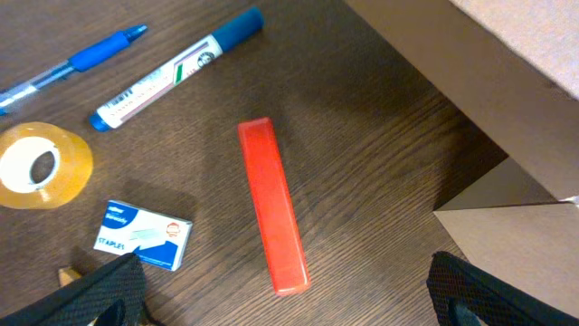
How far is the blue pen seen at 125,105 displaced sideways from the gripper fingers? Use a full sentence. The off-center distance of the blue pen seen at 125,105 from the gripper centerline is 0.109 metres left.
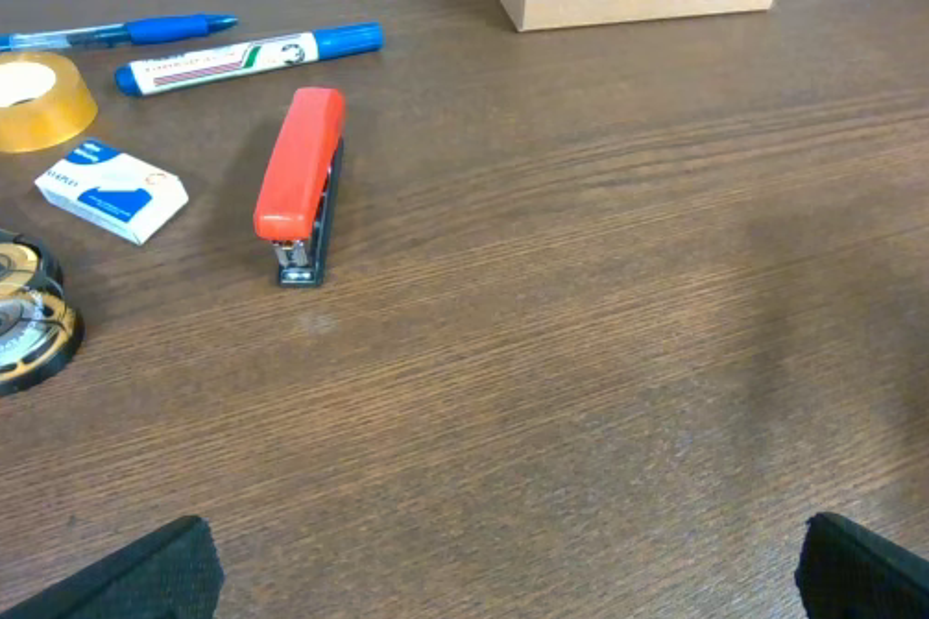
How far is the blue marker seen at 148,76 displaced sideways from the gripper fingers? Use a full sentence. The off-center distance of the blue marker seen at 148,76 from the gripper centerline is 0.185 metres left.
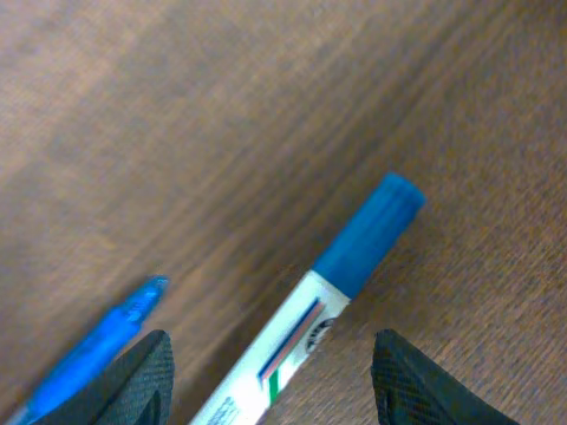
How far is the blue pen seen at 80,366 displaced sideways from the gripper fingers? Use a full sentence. The off-center distance of the blue pen seen at 80,366 from the gripper centerline is 0.061 metres left.
